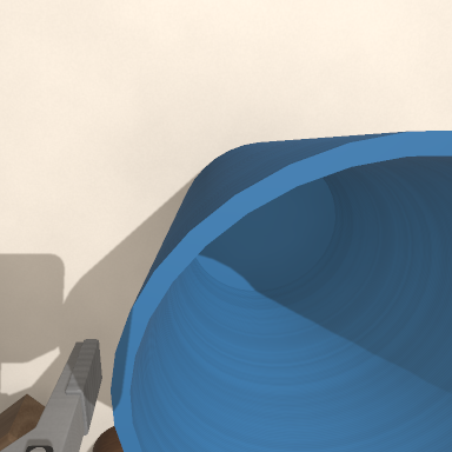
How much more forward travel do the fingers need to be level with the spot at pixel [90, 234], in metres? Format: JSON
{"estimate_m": 0.010}
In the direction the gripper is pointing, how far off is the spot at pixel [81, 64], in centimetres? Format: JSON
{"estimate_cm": 1.0}
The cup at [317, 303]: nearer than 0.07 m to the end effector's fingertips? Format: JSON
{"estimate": true}
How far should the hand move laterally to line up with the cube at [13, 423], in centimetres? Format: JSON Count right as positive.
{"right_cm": -7.5}
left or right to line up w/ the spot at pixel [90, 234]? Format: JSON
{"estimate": "left"}
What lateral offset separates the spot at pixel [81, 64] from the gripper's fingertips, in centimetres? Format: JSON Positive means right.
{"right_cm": -3.8}
